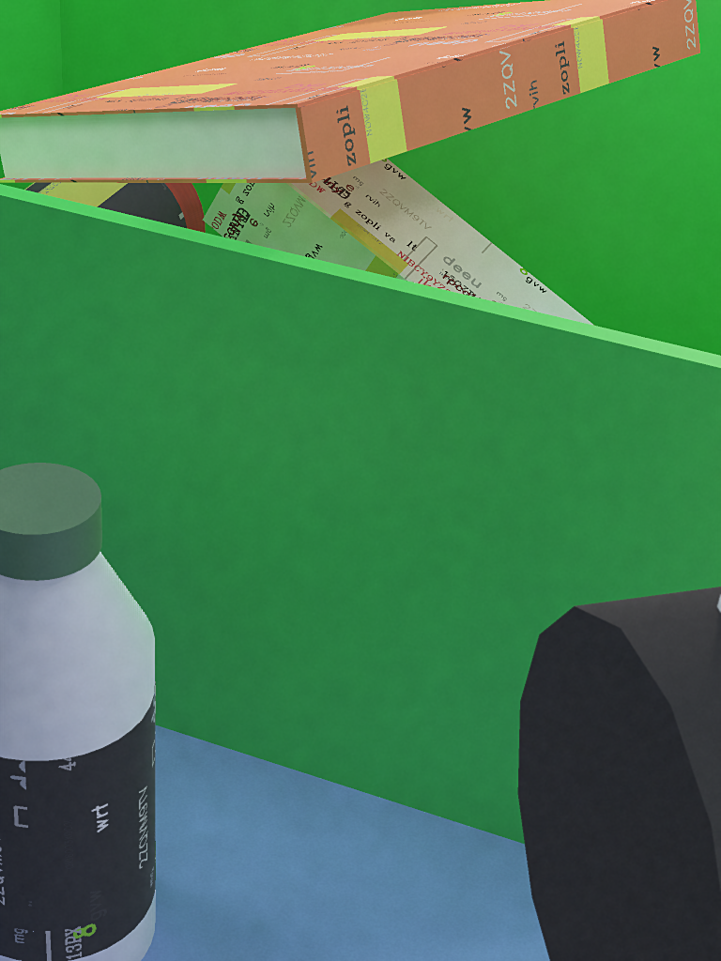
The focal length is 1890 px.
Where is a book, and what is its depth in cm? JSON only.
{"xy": [341, 93], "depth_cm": 52.4}
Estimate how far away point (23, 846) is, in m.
0.466
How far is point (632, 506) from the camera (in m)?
0.483
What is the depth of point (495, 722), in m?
0.537
